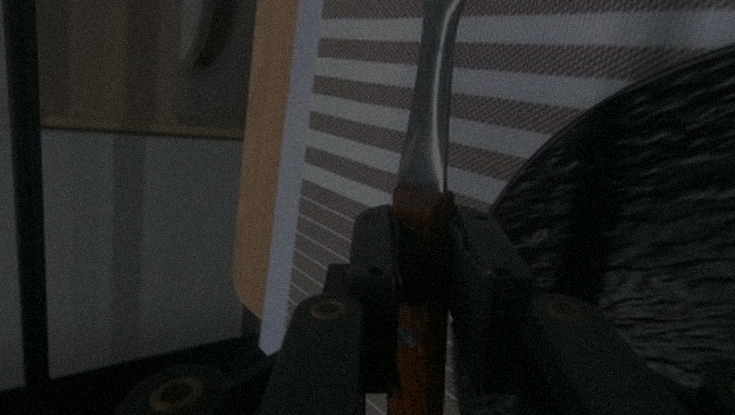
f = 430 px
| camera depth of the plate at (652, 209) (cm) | 13.3 |
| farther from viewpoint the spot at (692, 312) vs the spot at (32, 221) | spot at (32, 221) |
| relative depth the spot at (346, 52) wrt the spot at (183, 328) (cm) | -112.3 |
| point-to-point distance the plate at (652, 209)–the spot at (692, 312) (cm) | 3.4 |
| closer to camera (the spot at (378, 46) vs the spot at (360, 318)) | spot at (360, 318) |
